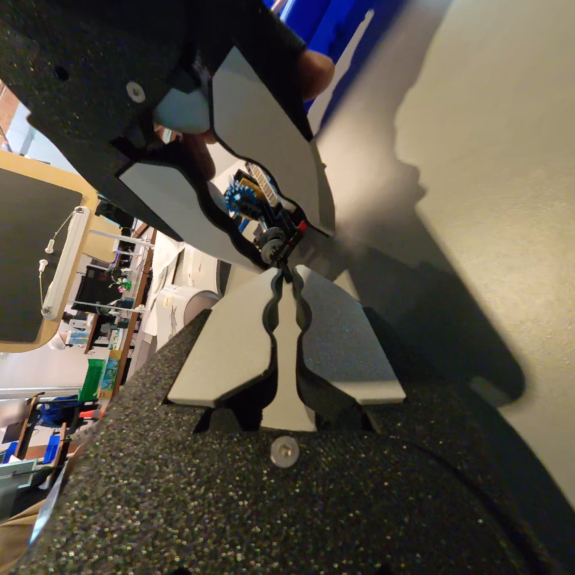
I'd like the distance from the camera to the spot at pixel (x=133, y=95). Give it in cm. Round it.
Around 9 centimetres.
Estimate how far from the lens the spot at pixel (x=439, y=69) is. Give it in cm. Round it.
Around 14 centimetres.
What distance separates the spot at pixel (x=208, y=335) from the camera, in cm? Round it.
Around 8 centimetres.
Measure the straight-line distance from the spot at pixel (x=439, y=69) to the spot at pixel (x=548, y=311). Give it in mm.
Around 140 millimetres.
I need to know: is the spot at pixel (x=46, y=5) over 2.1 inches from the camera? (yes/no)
Yes.
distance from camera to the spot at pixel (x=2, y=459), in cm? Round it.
Around 390 centimetres.
